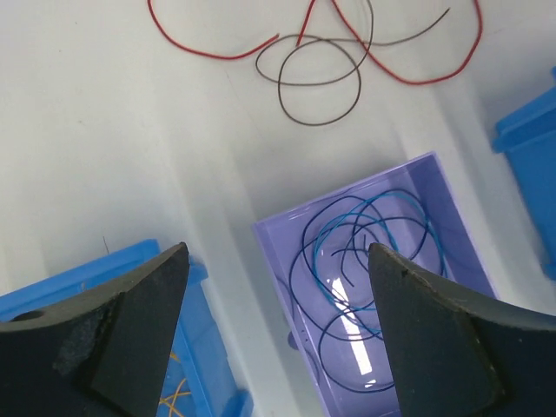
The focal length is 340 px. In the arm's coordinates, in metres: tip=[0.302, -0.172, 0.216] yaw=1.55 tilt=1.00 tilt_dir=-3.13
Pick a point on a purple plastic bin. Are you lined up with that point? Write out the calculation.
Purple plastic bin: pixel (358, 364)
Spot straight below the gripper: (289, 251)
Error right in the picture ≈ 0.067 m
Error up in the picture ≈ -0.113 m
Picture right, in the arm's axes = (cos(yaw), sin(yaw)) = (cos(1.55), sin(1.55)) = (0.021, 1.000)
Picture up, in the arm's axes = (-sin(yaw), cos(yaw)) = (-1.000, 0.021)
Move = error right * picture right + error up * picture up = 0.067 * (0.021, 1.000) + (-0.113) * (-1.000, 0.021) = (0.114, 0.065) m
Goal = tip + move = (0.302, -0.172) + (0.114, 0.065) = (0.416, -0.107) m
Length of the move = sqrt(0.114^2 + 0.065^2) = 0.131 m
Lined up (within 0.02 m)? 0.131 >= 0.02, so no
